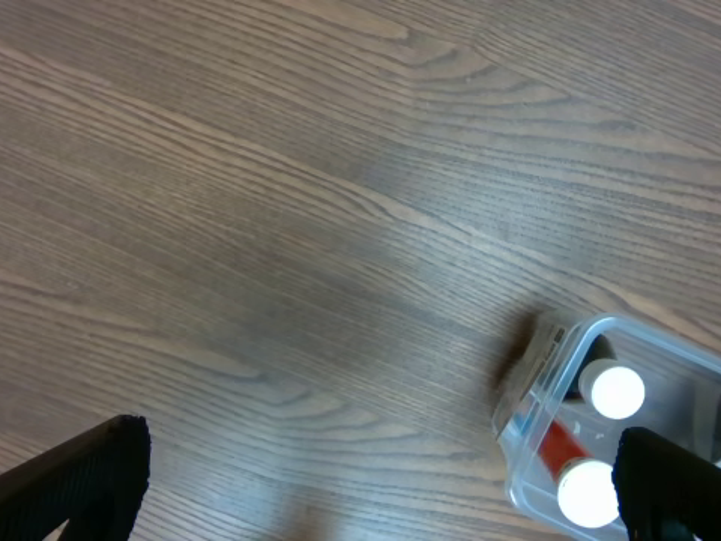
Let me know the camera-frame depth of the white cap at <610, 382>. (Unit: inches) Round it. About 10 in.
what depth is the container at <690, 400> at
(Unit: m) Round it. About 0.36 m.
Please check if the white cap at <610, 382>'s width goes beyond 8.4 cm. No.
